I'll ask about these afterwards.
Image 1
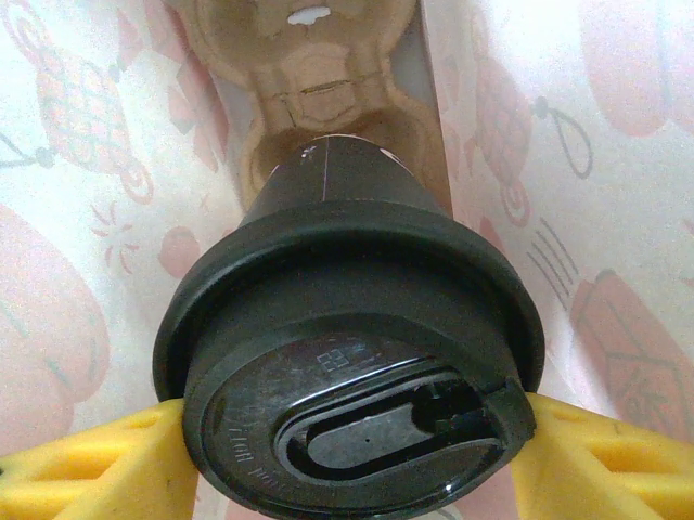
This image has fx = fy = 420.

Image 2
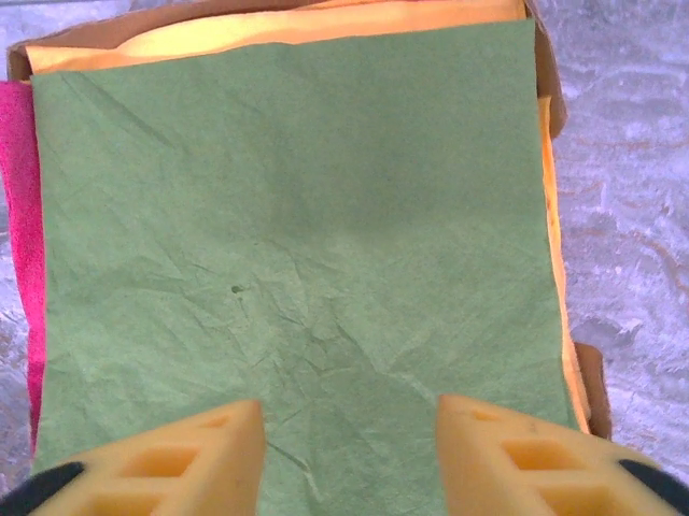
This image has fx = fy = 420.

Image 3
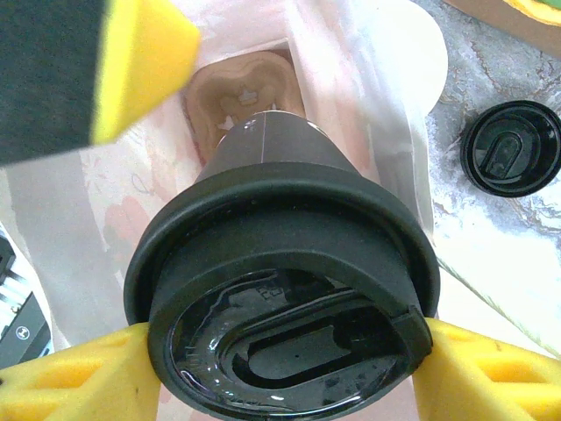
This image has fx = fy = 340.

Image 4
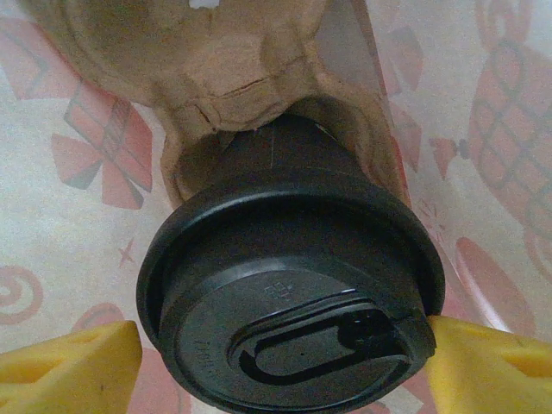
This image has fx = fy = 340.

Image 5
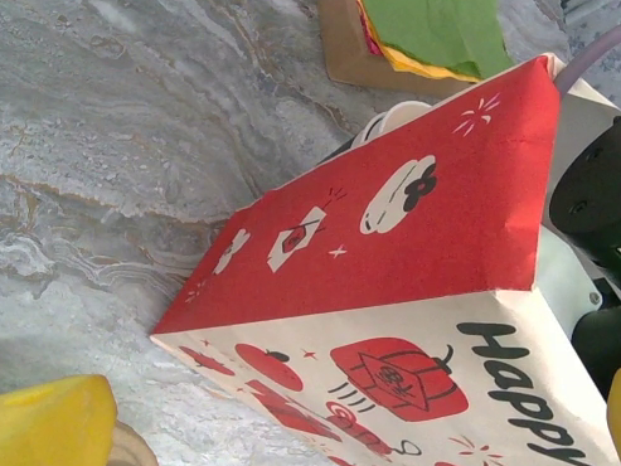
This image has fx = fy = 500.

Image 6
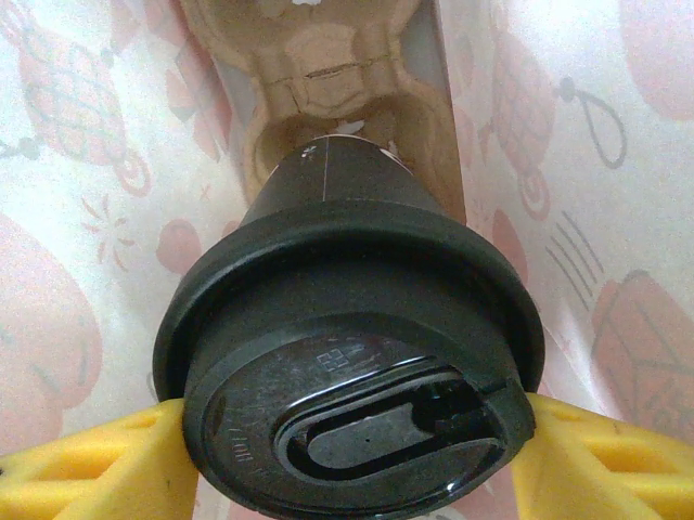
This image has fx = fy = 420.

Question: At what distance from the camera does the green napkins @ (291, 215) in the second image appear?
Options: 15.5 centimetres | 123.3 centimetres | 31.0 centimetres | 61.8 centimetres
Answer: 15.5 centimetres

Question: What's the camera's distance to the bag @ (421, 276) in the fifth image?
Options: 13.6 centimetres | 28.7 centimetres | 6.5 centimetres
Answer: 13.6 centimetres

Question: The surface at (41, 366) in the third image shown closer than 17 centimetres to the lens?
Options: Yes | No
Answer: Yes

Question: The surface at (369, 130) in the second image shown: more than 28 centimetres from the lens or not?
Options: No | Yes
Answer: No

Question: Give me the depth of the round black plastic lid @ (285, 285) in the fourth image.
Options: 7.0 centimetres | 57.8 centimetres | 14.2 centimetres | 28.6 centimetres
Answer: 7.0 centimetres

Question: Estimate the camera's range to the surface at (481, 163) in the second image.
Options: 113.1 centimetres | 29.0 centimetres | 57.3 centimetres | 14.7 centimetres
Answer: 14.7 centimetres

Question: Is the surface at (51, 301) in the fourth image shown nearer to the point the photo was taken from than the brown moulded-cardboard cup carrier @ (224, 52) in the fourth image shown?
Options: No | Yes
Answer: Yes

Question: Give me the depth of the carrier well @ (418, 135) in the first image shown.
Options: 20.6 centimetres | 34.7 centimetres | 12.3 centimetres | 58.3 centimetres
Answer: 20.6 centimetres

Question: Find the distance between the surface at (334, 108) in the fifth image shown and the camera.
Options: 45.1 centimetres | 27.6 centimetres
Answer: 45.1 centimetres

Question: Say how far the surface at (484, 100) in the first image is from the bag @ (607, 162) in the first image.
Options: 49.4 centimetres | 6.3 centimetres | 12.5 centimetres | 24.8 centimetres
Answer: 6.3 centimetres

